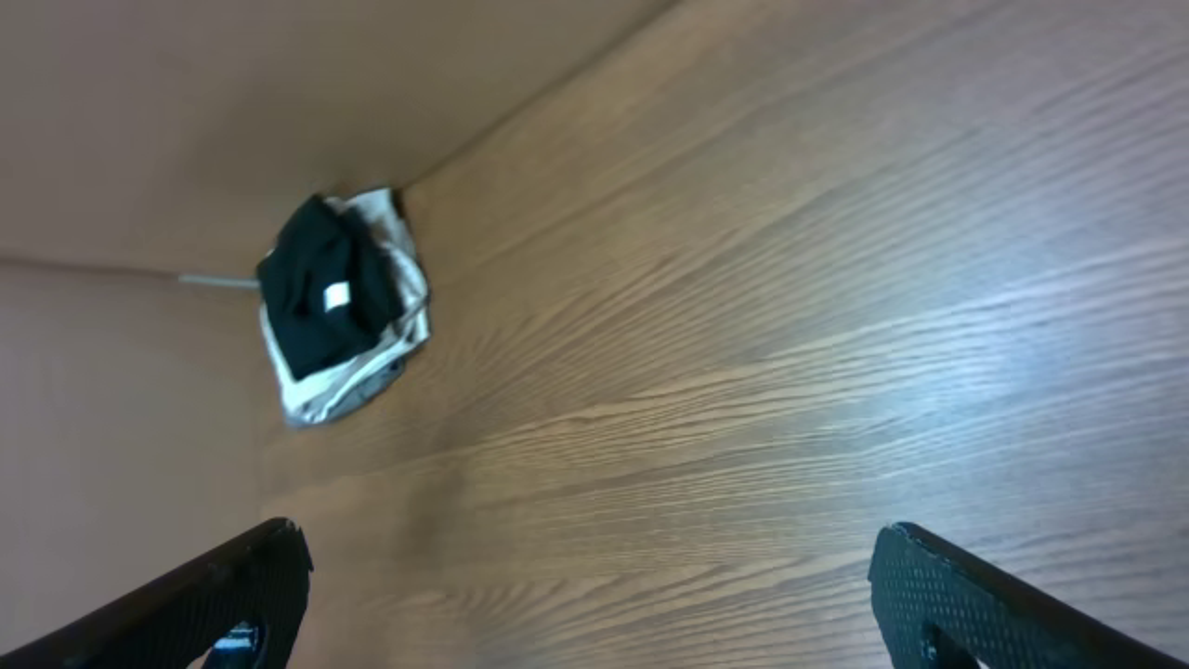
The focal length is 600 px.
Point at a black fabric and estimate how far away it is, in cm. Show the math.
Pixel: (324, 253)
Endpoints: (295, 212), (354, 354)
Size in the image = sqrt((354 - 295)**2 + (354 - 212)**2) = 154 px
True size ~ 19.3 cm
Distance = focal length * true size / size in the image = 600 * 19.3 / 154 = 75.2 cm
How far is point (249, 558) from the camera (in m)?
0.079
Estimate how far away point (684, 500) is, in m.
0.544
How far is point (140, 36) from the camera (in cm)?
52.3
